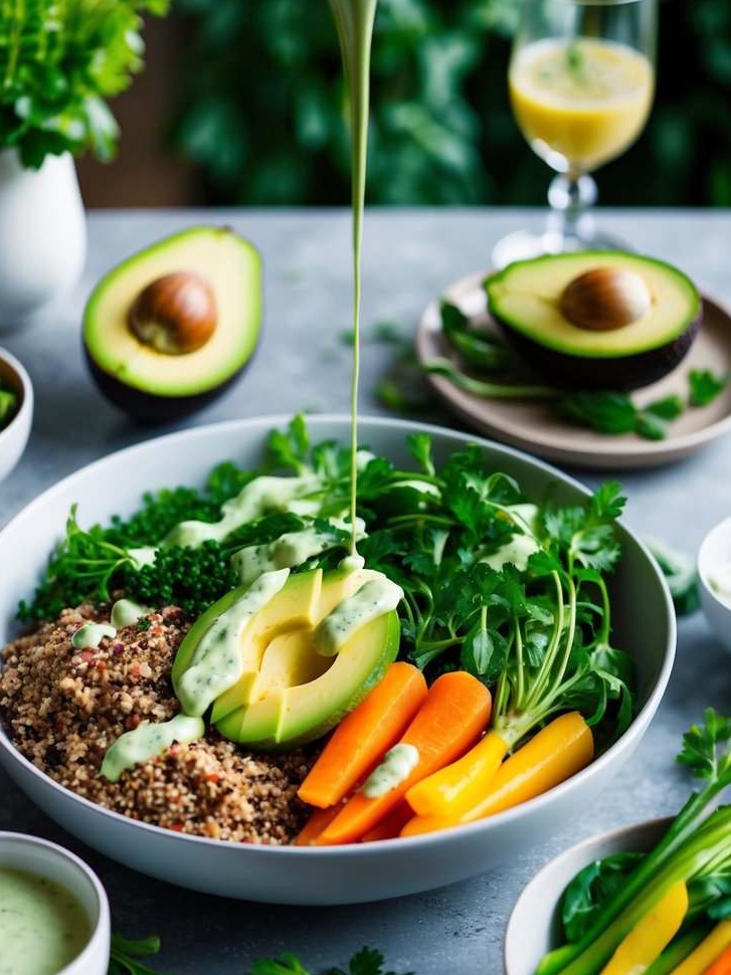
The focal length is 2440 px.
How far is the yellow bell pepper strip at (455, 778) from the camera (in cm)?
100.0
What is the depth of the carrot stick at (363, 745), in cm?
102.0
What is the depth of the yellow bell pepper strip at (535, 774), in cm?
102.1
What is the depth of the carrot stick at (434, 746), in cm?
102.3
